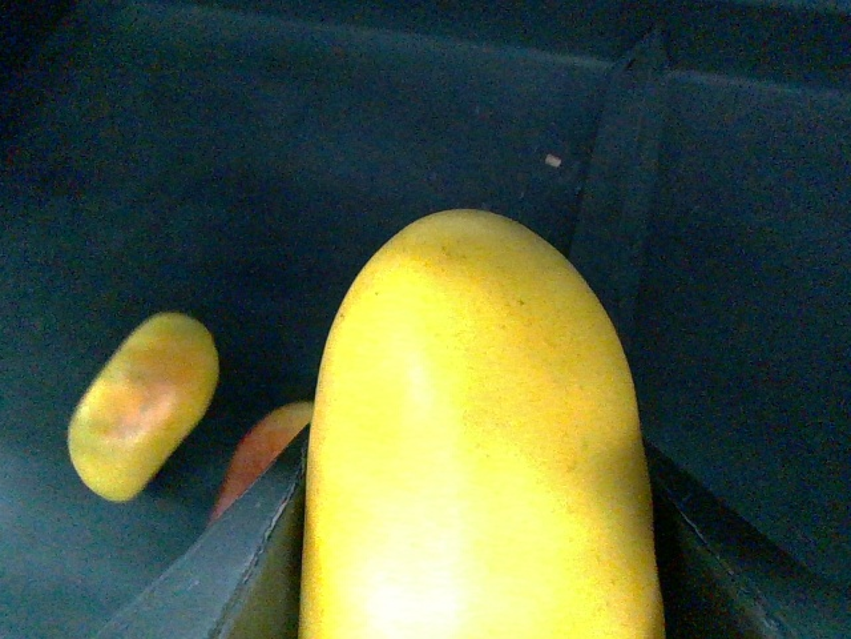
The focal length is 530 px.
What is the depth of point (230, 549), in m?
0.066
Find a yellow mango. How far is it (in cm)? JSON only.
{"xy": [480, 482], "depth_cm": 6.4}
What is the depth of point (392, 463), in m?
0.067
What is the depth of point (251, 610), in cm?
6.4
